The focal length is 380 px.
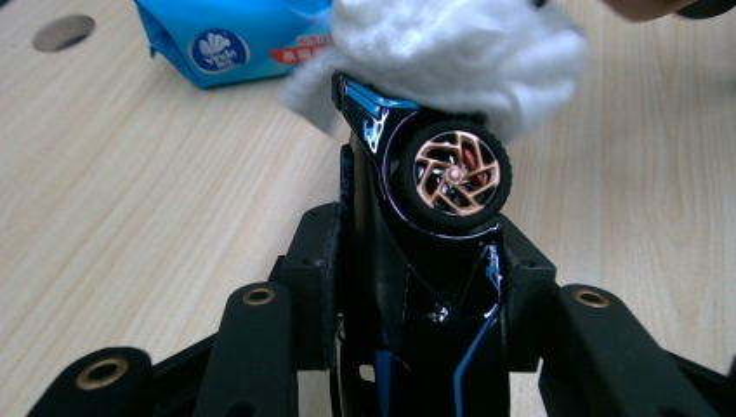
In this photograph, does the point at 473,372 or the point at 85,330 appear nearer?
the point at 473,372

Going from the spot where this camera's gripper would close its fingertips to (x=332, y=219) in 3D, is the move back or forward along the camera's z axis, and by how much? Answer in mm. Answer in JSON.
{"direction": "back", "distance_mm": 22}

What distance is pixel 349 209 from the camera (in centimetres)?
9.3

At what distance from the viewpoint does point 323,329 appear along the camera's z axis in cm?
7.5

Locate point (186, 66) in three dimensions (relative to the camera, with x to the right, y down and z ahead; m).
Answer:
(-0.117, -0.091, 0.241)

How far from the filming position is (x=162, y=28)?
0.22m

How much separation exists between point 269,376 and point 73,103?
305mm

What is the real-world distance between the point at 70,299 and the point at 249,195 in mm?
103

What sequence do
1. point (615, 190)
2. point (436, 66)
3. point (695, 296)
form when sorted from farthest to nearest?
point (615, 190), point (695, 296), point (436, 66)

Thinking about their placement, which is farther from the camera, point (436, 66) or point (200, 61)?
point (200, 61)

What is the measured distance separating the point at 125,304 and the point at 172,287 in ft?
0.08

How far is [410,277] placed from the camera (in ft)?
0.25

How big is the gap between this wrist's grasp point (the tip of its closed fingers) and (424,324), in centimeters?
4.1

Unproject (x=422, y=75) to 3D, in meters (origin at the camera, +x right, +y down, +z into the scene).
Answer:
(0.011, -0.026, 0.074)

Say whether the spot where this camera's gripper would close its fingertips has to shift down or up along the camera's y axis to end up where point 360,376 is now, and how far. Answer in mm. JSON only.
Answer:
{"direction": "down", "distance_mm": 29}

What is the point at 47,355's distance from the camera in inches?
7.01

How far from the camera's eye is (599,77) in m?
0.24

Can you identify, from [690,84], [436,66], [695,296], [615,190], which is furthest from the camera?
[690,84]

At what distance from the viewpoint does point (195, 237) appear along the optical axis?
20.4cm

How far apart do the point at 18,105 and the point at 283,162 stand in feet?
0.69

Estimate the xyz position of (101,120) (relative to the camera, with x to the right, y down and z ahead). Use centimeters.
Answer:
(-18.1, -6.0, 25.4)

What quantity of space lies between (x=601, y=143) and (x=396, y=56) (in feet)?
0.64

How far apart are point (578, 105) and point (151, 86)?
0.945 feet

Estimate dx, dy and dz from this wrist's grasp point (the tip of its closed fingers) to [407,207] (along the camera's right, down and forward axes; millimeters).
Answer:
(-2, -8, -40)

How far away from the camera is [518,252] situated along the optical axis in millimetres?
77

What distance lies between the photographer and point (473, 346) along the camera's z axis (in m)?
0.07

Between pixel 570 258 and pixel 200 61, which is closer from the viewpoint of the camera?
pixel 570 258
